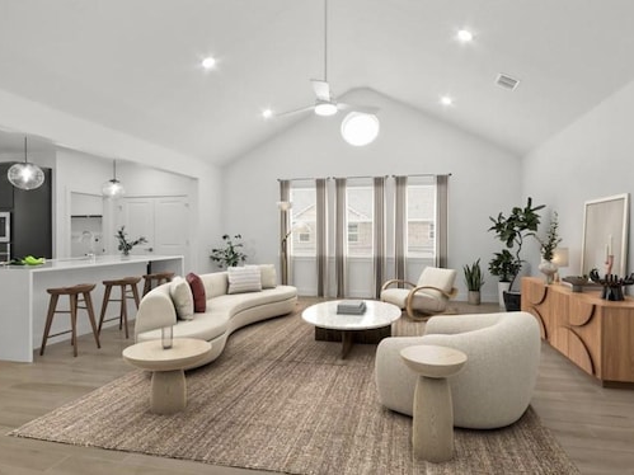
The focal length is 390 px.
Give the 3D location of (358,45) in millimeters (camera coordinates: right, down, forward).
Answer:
(629, -2866, 5791)

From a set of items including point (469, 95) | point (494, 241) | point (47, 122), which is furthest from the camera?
point (494, 241)

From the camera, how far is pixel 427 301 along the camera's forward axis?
17.7 feet

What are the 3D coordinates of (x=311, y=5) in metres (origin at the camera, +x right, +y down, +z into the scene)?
(-0.06, -2.83, 4.77)

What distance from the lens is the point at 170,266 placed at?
6.49 m

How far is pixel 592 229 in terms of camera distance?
4.29m

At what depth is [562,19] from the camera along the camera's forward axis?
10.6 feet

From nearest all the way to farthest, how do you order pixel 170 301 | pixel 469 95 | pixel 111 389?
1. pixel 111 389
2. pixel 170 301
3. pixel 469 95

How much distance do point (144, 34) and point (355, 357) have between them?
3984 millimetres

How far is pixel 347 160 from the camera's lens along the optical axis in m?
7.72

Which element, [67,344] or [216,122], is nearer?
[67,344]

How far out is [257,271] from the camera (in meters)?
5.91

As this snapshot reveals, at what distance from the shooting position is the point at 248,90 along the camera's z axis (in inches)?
237

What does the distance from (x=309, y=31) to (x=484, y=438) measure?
5031 mm

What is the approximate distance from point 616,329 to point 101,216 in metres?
8.50

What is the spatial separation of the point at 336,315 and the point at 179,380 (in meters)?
1.99

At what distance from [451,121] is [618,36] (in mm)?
4009

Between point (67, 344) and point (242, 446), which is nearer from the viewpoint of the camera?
point (242, 446)

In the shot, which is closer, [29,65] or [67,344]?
[29,65]

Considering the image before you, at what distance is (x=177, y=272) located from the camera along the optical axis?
647cm

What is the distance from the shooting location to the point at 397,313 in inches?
175

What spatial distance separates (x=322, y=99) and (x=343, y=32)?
7.14 ft

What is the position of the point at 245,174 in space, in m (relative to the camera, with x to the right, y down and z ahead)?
(-1.50, -1.33, 8.28)
